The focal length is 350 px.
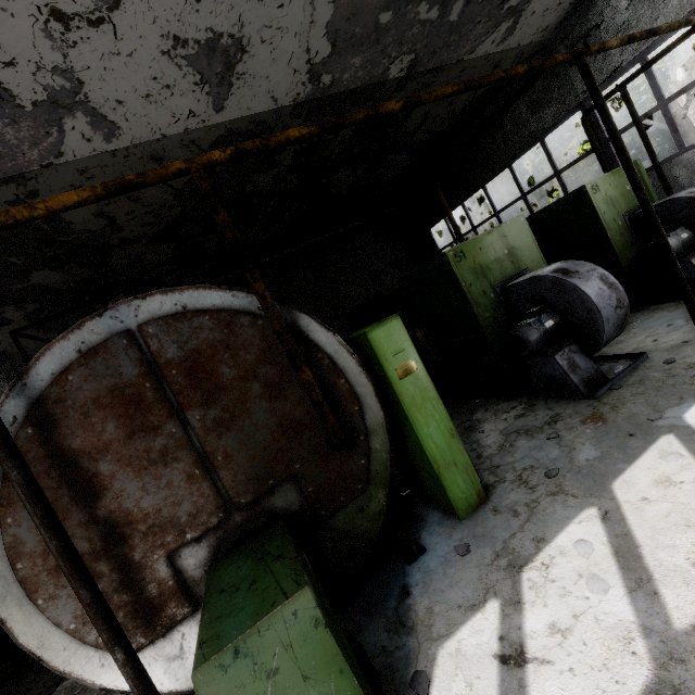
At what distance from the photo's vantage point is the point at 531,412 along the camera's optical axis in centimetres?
564

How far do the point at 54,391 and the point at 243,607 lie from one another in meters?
2.32

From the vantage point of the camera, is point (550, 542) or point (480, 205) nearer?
point (550, 542)

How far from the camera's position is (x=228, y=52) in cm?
504

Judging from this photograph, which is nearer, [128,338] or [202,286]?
[128,338]

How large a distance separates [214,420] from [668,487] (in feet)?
13.7

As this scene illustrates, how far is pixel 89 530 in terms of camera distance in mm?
2887

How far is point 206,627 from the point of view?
2172 millimetres

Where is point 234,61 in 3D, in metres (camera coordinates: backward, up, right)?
(-5.22, 4.30, -1.70)

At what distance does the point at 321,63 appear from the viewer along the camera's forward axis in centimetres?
611

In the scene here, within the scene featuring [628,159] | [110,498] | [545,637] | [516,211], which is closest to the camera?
[545,637]

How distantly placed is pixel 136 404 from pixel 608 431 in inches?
205

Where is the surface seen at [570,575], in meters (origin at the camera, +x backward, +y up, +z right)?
(-2.79, -1.83, 1.79)

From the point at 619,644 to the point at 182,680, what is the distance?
3.41 meters

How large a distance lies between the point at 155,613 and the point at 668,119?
12815 millimetres

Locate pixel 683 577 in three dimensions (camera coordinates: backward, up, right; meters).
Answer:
(-2.39, -1.58, 2.31)

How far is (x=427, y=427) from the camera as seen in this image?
3990 millimetres

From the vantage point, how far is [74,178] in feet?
19.2

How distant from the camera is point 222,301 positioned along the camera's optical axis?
11.2ft

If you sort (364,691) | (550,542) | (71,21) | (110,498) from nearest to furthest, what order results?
(364,691)
(110,498)
(550,542)
(71,21)

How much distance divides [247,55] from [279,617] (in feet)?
22.5

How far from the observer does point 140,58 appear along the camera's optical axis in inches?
177

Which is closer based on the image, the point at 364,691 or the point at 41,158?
the point at 364,691
